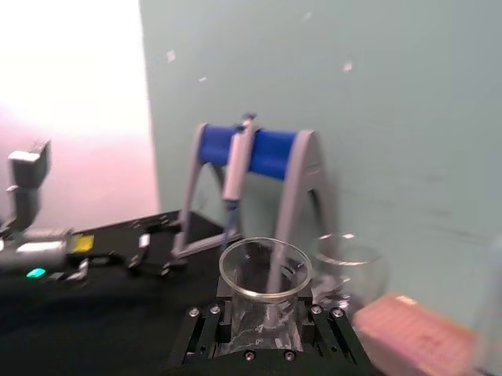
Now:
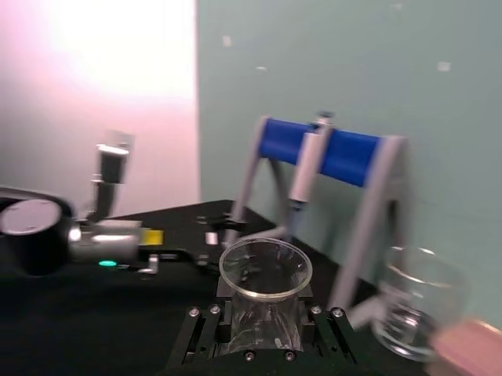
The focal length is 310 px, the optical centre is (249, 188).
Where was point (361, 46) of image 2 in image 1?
[282, 52]
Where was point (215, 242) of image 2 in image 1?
[147, 244]
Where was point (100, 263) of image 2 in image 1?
[29, 273]
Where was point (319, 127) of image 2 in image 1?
[244, 128]
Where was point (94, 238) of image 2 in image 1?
[18, 248]
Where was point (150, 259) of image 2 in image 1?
[81, 266]
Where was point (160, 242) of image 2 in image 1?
[90, 247]
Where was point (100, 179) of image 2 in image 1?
[15, 186]
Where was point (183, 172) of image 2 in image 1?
[141, 187]
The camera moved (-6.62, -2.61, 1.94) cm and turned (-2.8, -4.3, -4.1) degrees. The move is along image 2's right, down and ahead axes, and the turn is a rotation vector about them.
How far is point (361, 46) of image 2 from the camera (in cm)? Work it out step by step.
Same point in image 1: (282, 52)
Lens distortion: small
Corrected for the turn = (282, 52) rotated by (2.8, 4.3, 4.1) degrees = (317, 35)
Disparity in x = 317 - 361 = -44 px
Pixels from centre = 317 - 249 = 68 px
Depth = (focal length · move right - pixels from centre · move ahead) / disparity = (310 · (-6.62) - 68 · 1.94) / (-44) = (-2052.2 - 131.92) / (-44) = -2184.12 / (-44) = 49.6 cm
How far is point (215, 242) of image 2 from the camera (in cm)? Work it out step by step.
Same point in image 1: (147, 244)
Lens distortion: small
Corrected for the turn = (147, 244) rotated by (2.8, 4.3, 4.1) degrees = (170, 221)
Disparity in x = 170 - 215 = -45 px
Pixels from centre = 170 - 249 = -79 px
Depth = (focal length · move right - pixels from centre · move ahead) / disparity = (310 · (-6.62) - (-79) · 1.94) / (-45) = (-2052.2 - (-153.26)) / (-45) = -1898.94 / (-45) = 42.2 cm
